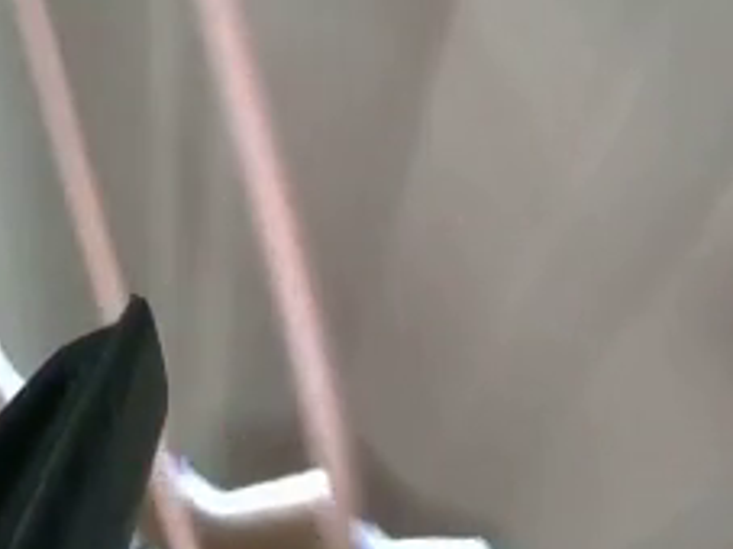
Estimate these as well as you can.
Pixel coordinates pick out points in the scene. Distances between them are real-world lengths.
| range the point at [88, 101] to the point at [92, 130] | 28 millimetres |
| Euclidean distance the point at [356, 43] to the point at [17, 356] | 624 millimetres |
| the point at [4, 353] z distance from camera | 1080 millimetres |
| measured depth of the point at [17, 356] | 1076 millimetres |
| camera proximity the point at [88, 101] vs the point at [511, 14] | the point at [511, 14] |
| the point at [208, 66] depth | 635 millimetres |
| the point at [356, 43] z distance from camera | 595 millimetres |
